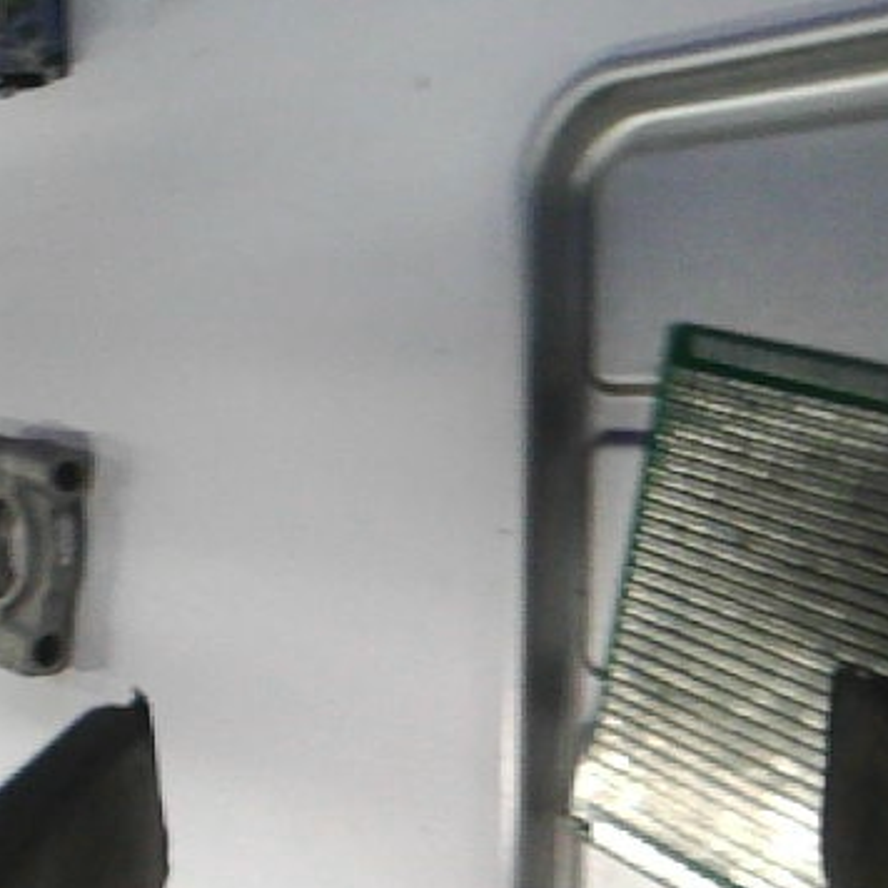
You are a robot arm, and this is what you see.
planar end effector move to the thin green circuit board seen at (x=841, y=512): 0.05 meters right; 0.00 meters up
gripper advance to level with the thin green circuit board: 0.05 meters
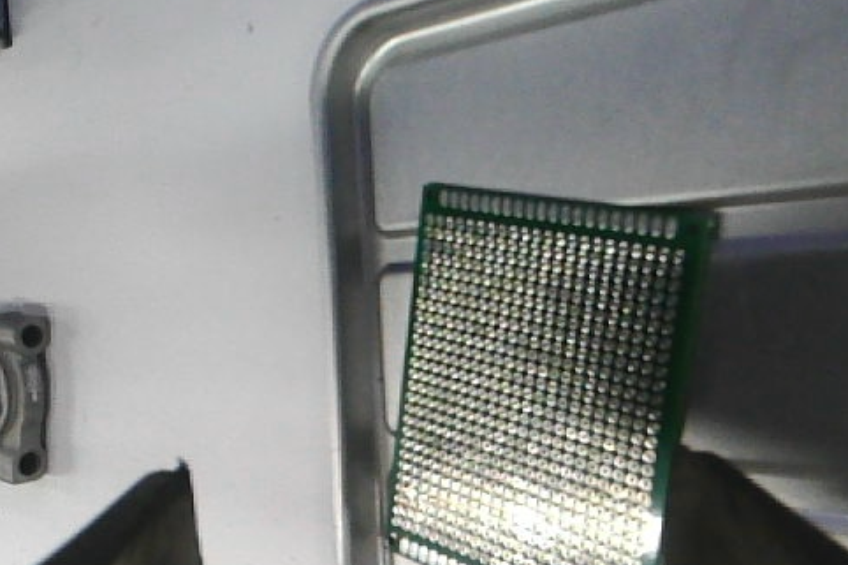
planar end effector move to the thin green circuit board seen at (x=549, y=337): 0.02 meters right; 0.00 meters up
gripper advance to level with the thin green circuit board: 0.05 meters
